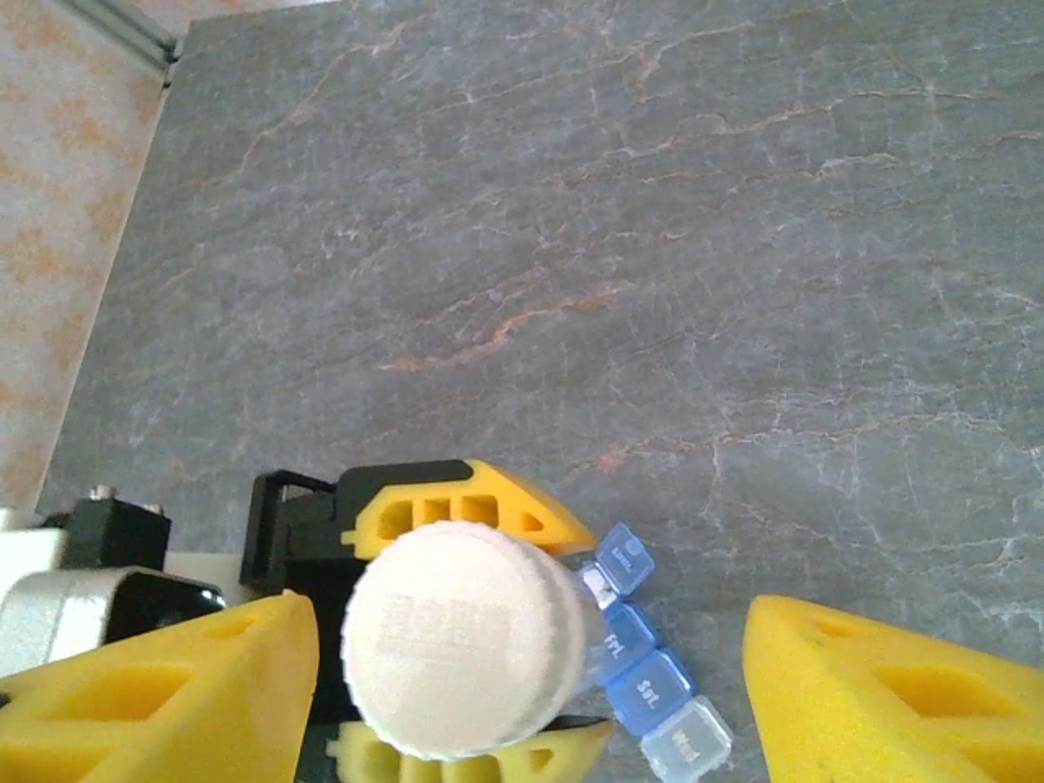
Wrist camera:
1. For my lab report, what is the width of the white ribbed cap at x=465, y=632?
44 mm
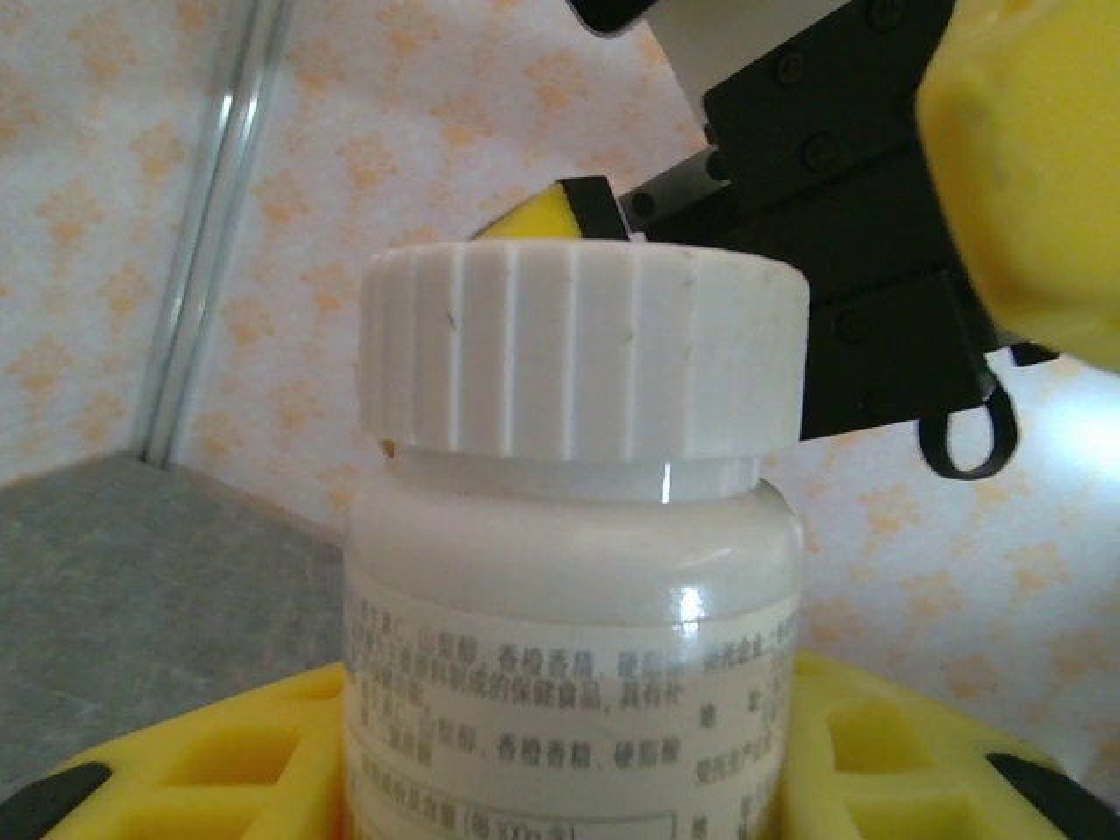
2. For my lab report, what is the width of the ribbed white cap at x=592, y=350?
15 mm
